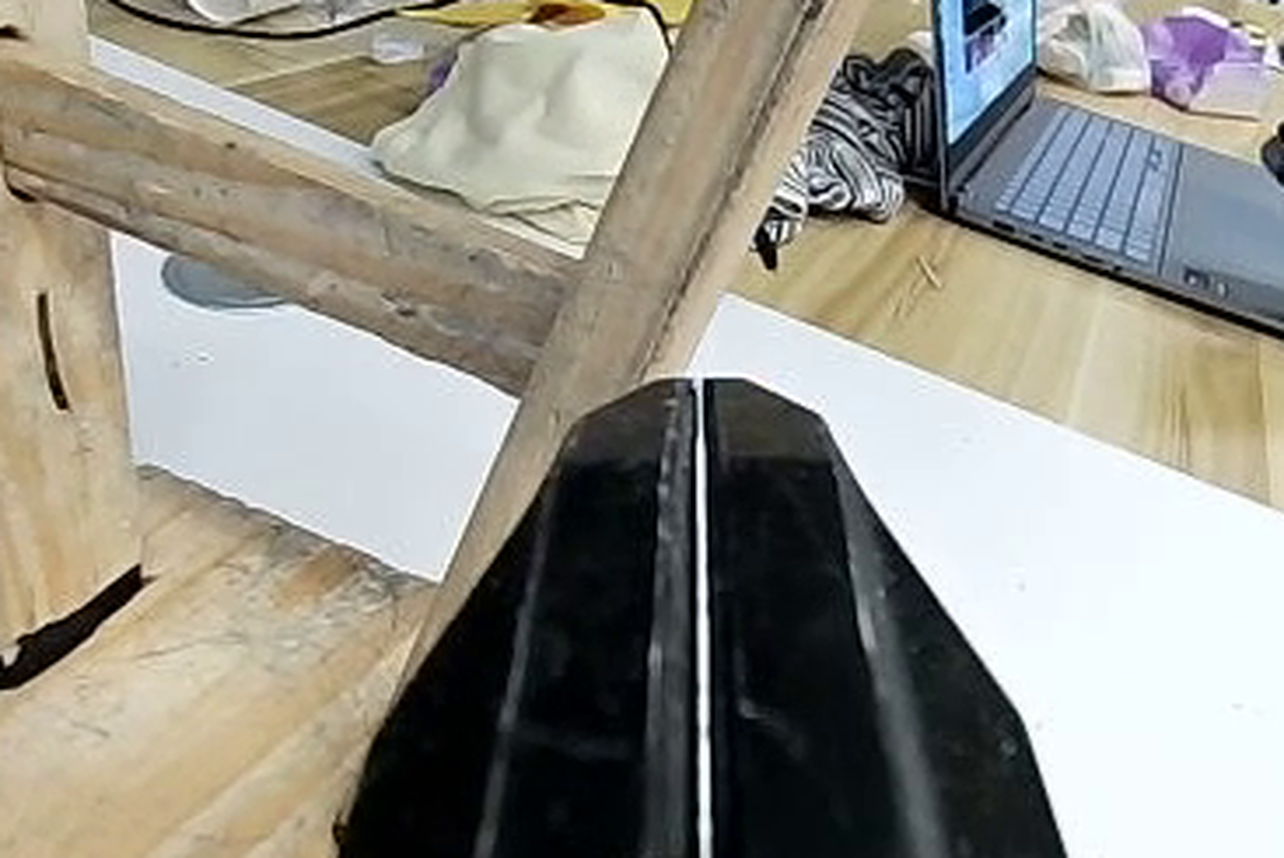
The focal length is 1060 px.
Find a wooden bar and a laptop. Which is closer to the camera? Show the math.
Wooden bar: at (369, 253), depth: about 16.6 cm
Laptop: at (1145, 208), depth: about 65.3 cm
Comparison: 16.6 < 65.3
Closer: wooden bar
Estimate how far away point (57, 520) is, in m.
0.210
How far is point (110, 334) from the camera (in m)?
0.206
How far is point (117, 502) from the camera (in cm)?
22.3
